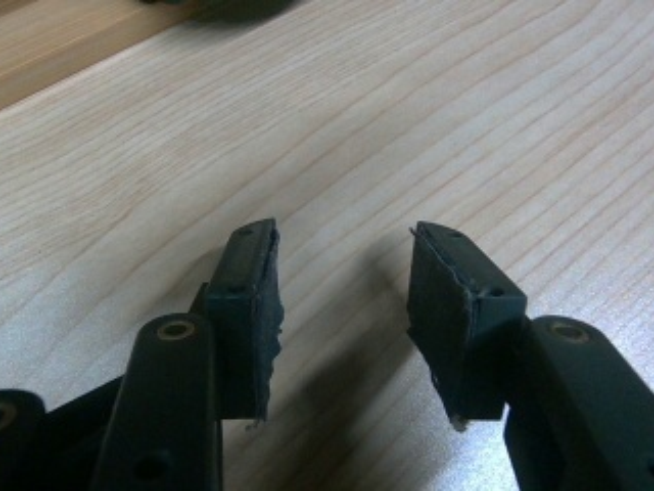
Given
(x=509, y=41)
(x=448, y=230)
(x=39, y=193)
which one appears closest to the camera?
(x=448, y=230)

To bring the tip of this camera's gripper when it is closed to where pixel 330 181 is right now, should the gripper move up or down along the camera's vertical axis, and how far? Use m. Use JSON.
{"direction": "up", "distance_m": 0.024}

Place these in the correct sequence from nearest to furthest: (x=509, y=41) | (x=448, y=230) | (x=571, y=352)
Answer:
(x=571, y=352) < (x=448, y=230) < (x=509, y=41)

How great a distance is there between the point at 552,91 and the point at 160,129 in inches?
4.66

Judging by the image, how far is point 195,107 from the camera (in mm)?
127

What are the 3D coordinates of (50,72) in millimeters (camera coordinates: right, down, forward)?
(-80, -50, 122)

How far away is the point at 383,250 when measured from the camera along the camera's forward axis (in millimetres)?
115

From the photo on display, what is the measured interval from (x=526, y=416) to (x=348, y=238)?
60 mm

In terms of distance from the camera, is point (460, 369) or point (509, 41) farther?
point (509, 41)

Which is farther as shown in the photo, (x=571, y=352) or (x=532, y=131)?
(x=532, y=131)

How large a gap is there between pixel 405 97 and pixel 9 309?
0.121 m

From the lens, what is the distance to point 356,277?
112mm

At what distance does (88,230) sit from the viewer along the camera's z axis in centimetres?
11.1

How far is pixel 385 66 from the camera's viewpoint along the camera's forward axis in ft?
0.451

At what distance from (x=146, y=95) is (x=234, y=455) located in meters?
0.101

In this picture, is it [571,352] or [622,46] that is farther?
[622,46]

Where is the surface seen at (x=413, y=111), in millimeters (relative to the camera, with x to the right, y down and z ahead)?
(25, -40, 132)

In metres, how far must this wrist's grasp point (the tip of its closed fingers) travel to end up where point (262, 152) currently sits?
0.041

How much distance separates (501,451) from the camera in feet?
0.327

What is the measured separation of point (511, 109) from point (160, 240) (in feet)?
0.355

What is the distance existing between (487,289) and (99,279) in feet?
0.292

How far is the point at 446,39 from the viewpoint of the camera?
0.470ft

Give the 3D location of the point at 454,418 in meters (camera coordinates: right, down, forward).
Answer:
(0.023, 0.031, 0.080)

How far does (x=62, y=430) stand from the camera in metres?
0.060

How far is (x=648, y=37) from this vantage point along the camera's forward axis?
0.489ft

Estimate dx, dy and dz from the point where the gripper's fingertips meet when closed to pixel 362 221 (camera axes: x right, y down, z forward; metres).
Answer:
(0.005, -0.013, 0.005)

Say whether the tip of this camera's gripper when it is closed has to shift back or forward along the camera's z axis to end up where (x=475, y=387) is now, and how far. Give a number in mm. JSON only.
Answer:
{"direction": "back", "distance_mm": 37}
